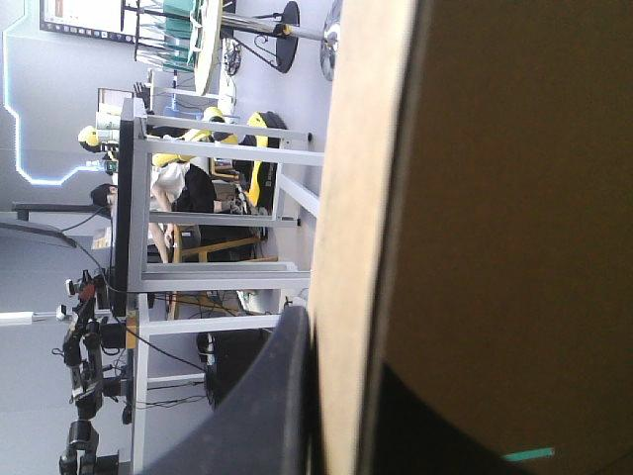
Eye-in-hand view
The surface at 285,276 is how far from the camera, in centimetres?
215.4 centimetres
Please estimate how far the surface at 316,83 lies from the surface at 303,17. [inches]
16.8 inches
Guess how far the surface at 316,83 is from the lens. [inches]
100.9 inches
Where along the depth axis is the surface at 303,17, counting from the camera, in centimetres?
269.9 centimetres
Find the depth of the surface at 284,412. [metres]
0.073 metres
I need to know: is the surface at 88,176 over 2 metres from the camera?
Yes
